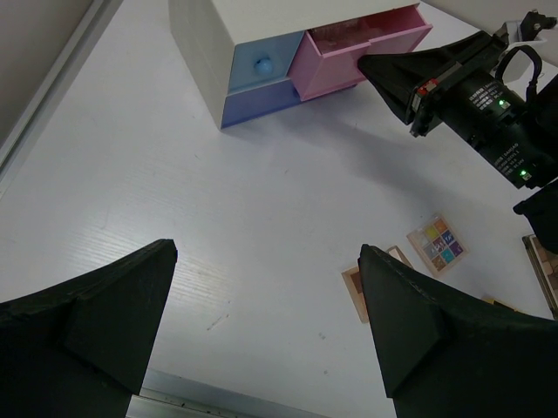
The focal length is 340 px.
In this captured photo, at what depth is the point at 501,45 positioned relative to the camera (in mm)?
313

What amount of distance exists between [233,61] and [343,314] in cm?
31.0

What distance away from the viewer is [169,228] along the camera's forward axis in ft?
1.306

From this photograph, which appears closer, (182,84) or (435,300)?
(435,300)

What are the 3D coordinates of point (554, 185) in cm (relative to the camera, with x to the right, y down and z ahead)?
(22.0, -2.2, 26.9)

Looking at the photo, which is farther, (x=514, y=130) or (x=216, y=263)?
(x=216, y=263)

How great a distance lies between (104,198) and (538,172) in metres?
0.433

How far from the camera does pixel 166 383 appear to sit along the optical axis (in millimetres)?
355

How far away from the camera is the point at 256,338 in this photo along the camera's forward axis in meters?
0.389

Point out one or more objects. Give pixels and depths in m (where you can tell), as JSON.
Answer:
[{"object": "colourful palette", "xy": [440, 245], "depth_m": 0.480}, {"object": "brown palette", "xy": [356, 288]}, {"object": "long palette", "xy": [546, 266], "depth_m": 0.511}]

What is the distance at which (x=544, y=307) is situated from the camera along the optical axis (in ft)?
1.624

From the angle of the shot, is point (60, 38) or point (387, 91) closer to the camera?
point (387, 91)

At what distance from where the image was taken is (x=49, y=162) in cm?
38.6

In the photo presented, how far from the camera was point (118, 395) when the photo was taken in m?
0.101

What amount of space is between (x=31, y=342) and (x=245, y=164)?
38.8 centimetres

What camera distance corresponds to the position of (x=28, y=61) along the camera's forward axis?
409 mm

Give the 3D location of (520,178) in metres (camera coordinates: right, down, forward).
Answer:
(0.213, -0.029, 0.298)

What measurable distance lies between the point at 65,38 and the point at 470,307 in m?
0.552
